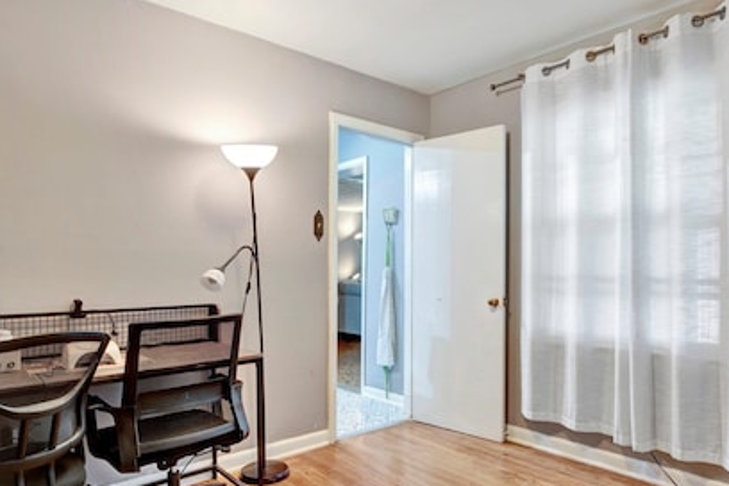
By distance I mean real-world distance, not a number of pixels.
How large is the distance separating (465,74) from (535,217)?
3.89ft

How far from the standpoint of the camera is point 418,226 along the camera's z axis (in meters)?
3.80

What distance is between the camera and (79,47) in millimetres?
2471

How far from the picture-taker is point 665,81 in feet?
8.28

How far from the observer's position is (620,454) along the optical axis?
270 centimetres

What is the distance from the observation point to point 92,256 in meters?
2.42

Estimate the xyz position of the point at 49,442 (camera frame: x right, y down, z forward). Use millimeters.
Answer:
(-1015, 648, 1624)

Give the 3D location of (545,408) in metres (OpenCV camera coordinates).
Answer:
(1.12, 1.02, 2.98)

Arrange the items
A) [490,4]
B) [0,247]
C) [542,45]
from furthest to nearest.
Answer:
[542,45] > [490,4] > [0,247]

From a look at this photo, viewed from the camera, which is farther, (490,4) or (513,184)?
(513,184)

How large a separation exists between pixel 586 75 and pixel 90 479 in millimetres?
3321

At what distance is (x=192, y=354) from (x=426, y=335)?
195 cm

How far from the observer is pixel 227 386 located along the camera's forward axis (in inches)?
82.4

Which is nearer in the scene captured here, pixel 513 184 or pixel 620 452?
pixel 620 452

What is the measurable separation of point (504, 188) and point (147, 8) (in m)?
2.26

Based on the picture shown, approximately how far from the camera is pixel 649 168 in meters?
2.58

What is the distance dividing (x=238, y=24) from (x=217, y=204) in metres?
1.00

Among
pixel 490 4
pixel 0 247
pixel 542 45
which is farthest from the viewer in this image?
pixel 542 45

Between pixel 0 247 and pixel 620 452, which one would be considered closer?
pixel 0 247

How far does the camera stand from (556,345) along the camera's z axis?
9.61 ft

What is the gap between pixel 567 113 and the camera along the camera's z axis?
295cm

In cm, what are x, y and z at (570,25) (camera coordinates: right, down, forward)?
(116, -120, 286)

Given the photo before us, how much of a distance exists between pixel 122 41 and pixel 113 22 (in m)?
0.09
